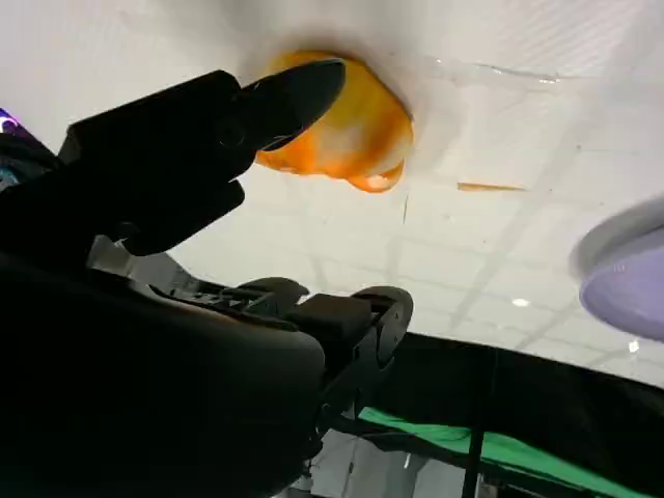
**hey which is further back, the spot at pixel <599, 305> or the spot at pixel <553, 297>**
the spot at pixel <553, 297>

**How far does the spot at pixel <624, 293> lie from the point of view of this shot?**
~30.9 centimetres

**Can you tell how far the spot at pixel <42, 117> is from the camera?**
~35.0 centimetres

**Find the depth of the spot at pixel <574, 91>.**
~18.5 centimetres

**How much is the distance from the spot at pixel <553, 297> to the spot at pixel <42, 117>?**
~48.7 centimetres

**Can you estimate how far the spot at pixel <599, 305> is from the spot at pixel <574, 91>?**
~20.2 centimetres

